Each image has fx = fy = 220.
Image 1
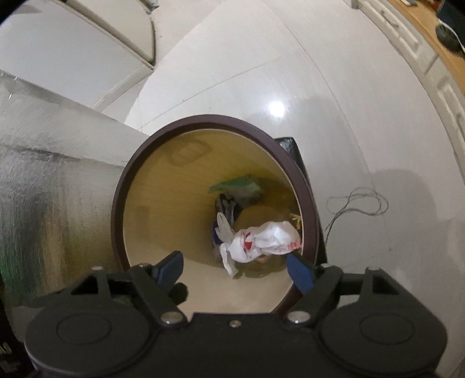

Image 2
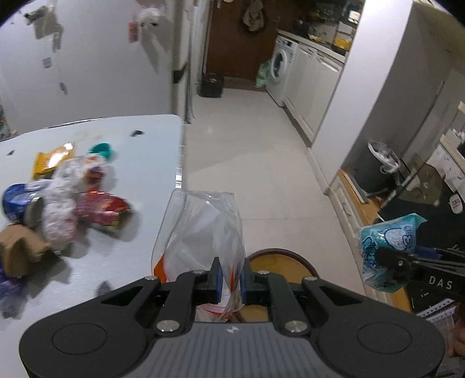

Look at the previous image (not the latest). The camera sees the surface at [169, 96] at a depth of 88cm.
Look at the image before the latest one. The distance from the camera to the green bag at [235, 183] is 40cm.
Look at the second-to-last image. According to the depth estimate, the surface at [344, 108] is 64cm from the camera.
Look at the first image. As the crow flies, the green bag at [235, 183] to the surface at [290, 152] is 15cm.
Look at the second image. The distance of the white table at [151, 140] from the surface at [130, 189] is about 15cm.
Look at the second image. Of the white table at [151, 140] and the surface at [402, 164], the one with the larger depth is the surface at [402, 164].
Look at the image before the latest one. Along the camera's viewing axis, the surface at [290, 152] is 45cm out.
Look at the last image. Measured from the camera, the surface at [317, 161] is 161cm away.
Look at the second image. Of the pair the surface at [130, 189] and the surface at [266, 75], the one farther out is the surface at [266, 75].
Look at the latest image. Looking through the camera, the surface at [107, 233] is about 28cm away.
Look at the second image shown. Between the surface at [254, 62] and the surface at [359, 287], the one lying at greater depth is the surface at [254, 62].
